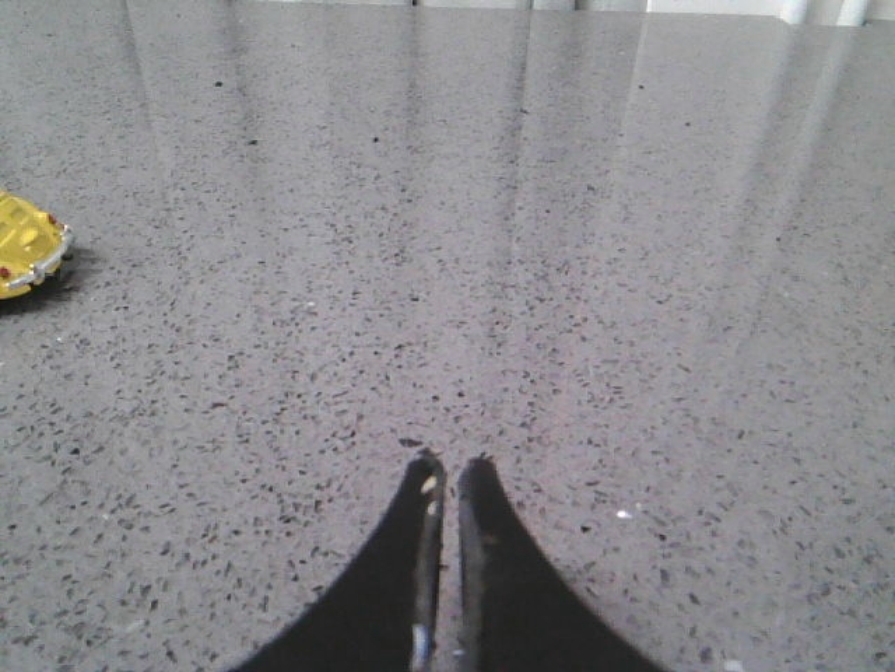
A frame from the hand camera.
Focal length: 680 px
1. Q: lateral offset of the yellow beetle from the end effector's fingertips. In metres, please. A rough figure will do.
0.14 left
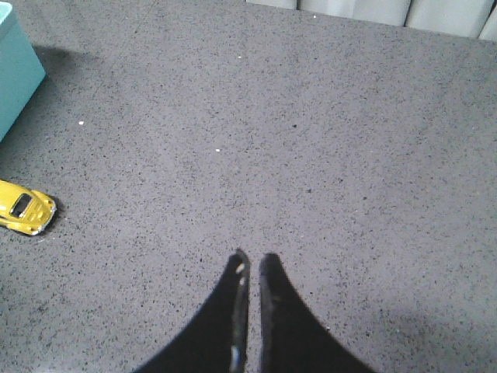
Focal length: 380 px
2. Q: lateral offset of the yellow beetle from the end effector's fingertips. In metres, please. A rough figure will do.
0.22 left
